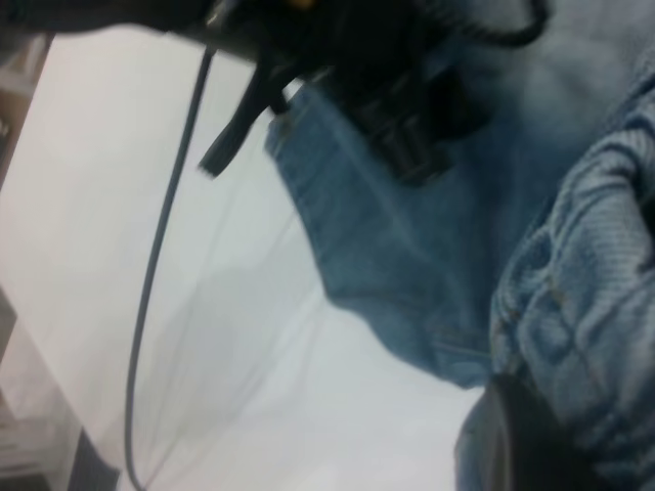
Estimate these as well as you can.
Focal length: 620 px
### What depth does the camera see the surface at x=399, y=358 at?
~34.2 centimeters

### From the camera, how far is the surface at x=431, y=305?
~33.0 centimeters

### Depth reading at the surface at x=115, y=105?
~62.1 centimeters

